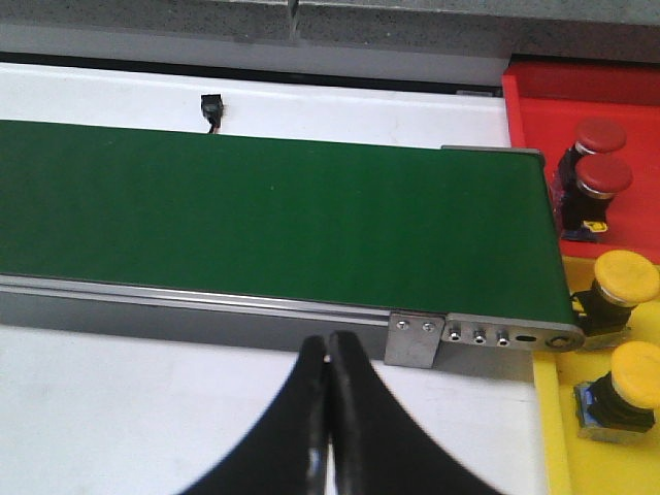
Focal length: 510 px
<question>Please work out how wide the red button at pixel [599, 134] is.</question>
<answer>1.4 in</answer>
